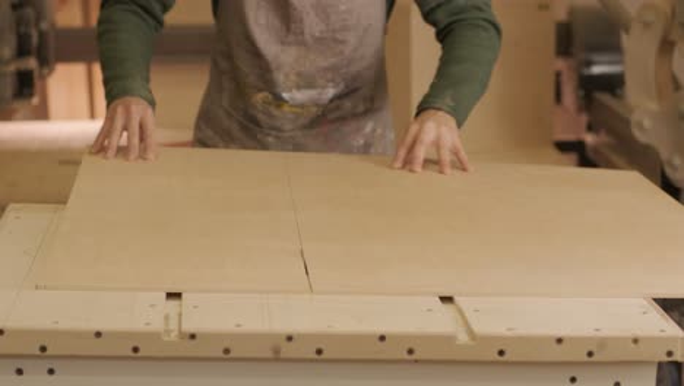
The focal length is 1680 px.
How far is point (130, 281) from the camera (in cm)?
262.9
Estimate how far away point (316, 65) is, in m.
3.494
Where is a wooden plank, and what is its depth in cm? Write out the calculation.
Position in the image: (179, 225)
Opposite edges: (56, 234), (293, 220)
Size in the image = √((293 − 56)² + (234 − 220)²) = 237 px
Physical size ≈ 40.0 cm
Depth = focal length × physical size / size in the image = 1680 × 40.0 / 237 = 283.5 cm
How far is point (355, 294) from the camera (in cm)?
262.7
